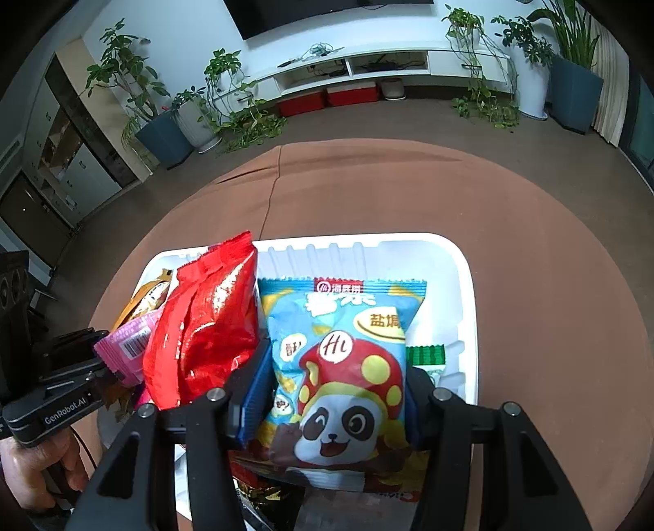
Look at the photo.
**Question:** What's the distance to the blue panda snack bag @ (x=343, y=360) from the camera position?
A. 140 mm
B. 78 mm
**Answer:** B

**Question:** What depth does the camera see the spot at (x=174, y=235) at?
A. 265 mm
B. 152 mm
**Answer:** A

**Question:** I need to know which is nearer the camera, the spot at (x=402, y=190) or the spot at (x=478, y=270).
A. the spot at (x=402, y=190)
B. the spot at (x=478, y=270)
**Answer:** B

